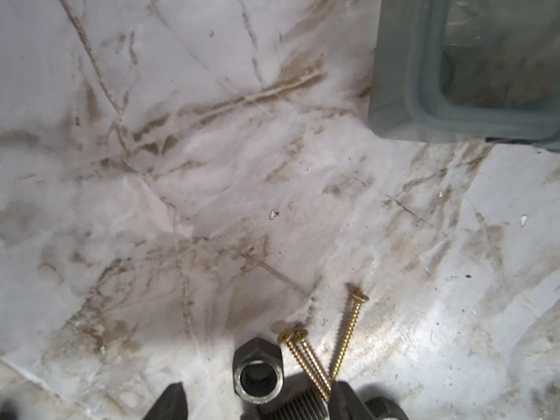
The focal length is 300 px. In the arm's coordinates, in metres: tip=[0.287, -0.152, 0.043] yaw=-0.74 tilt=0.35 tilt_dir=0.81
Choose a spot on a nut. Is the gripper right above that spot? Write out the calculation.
Nut: pixel (258, 363)
Going straight down, the gripper lands at: (257, 356)
Error right in the picture: about 0.001 m
Error up in the picture: about -0.004 m
Picture right, in the arm's axes = (cos(yaw), sin(yaw)) = (cos(-0.74), sin(-0.74)) = (0.738, -0.674)
Picture up, in the arm's axes = (-sin(yaw), cos(yaw)) = (0.674, 0.738)
Move = error right * picture right + error up * picture up = 0.001 * (0.738, -0.674) + (-0.004) * (0.674, 0.738) = (-0.002, -0.004) m
Target = tip + move = (0.287, -0.152) + (-0.002, -0.004) = (0.285, -0.156) m
Length of the move = sqrt((-0.002)^2 + (-0.004)^2) = 0.004 m
Lined up (within 0.02 m)? 0.004 < 0.02, so yes
